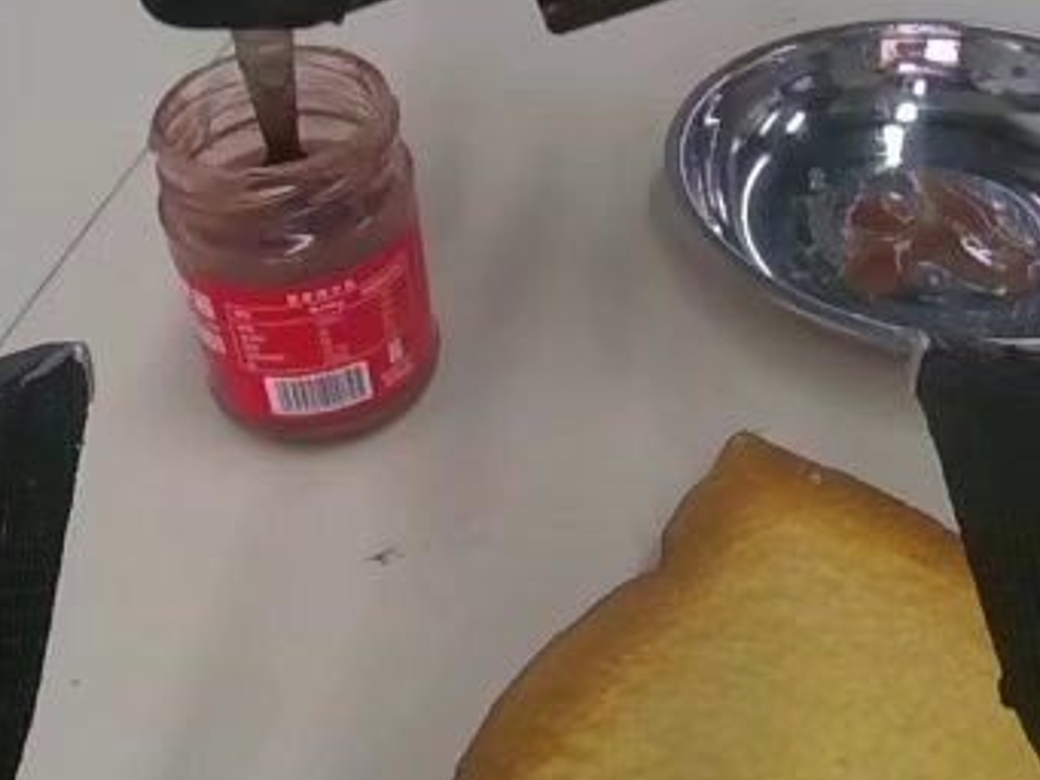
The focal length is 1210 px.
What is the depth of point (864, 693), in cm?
19.5
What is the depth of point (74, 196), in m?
0.361
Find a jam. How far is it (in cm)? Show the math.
Pixel: (300, 281)
Opposite edges: (175, 261), (422, 226)
Span in pixels = √((422 - 175)² + (261 - 226)²) = 249 px
Real span ≈ 5.1 cm
Distance from the camera = focal length · real span / span in pixels = 1210 · 5.1 / 249 = 24.8 cm
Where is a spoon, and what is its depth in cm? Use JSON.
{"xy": [260, 95], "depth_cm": 23.9}
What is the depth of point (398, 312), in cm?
25.4
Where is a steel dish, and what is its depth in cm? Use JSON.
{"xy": [971, 181], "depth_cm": 31.1}
